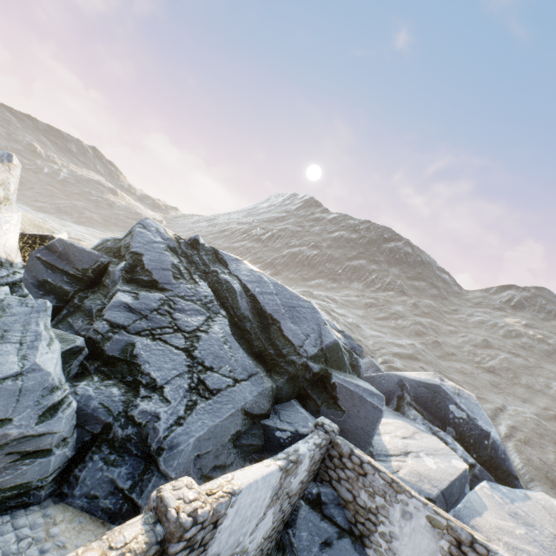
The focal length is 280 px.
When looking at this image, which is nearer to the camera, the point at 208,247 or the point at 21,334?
the point at 21,334

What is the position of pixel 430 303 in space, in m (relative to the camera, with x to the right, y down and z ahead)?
(39.11, 6.57, 71.31)

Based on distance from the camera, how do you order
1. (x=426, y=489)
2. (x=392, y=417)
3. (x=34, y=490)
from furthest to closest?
(x=392, y=417)
(x=426, y=489)
(x=34, y=490)

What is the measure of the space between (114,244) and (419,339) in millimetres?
50406

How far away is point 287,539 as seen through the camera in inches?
295

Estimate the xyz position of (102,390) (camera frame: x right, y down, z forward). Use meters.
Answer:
(-4.79, 3.06, 7.57)

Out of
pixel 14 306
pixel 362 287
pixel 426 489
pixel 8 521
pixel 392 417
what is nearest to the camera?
pixel 8 521

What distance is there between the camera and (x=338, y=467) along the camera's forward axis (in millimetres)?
8391

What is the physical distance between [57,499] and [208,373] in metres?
4.28

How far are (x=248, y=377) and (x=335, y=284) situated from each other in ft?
224

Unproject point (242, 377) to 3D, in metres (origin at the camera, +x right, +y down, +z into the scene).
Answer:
(-1.17, 3.30, 9.22)

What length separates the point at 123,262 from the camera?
11672mm

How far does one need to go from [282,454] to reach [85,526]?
458 centimetres

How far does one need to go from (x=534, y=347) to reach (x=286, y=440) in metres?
73.2

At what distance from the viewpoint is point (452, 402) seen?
15.3 meters

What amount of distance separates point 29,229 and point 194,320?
9238mm

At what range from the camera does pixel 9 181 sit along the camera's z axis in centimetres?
1176

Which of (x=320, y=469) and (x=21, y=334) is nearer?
(x=21, y=334)

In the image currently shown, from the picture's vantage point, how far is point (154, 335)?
9.09 m

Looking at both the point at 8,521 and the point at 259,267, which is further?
the point at 259,267

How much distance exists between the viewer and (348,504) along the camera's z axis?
8.06 meters

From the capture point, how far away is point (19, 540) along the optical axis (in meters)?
5.41

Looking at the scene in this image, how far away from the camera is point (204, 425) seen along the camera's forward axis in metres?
7.37
